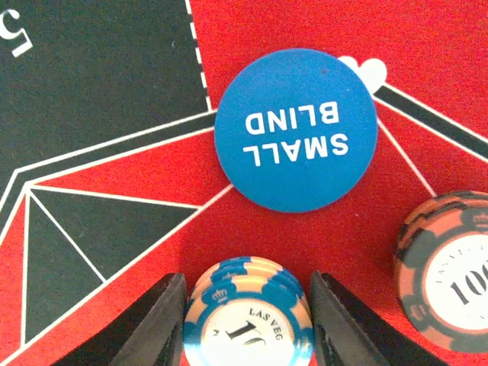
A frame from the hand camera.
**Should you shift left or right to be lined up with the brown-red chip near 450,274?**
right

